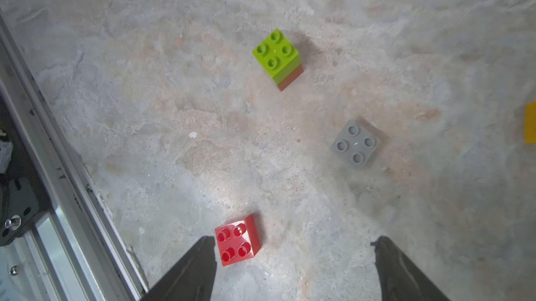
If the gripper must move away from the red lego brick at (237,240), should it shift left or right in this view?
right
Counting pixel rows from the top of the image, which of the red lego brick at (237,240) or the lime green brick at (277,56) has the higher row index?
the red lego brick
